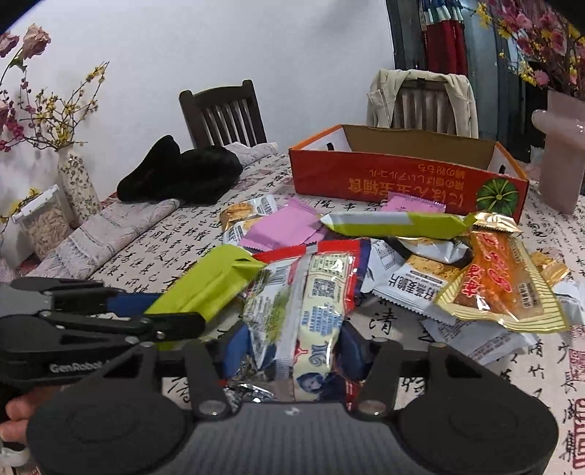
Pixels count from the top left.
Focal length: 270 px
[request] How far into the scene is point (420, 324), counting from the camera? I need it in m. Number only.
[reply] 0.185
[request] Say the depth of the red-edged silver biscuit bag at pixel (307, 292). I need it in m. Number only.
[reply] 0.137
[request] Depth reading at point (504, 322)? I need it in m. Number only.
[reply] 0.126
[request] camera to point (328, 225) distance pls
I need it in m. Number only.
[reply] 0.255
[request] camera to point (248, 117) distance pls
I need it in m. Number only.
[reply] 1.056
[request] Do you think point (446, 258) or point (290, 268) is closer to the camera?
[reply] point (290, 268)
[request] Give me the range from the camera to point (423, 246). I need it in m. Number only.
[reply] 0.202
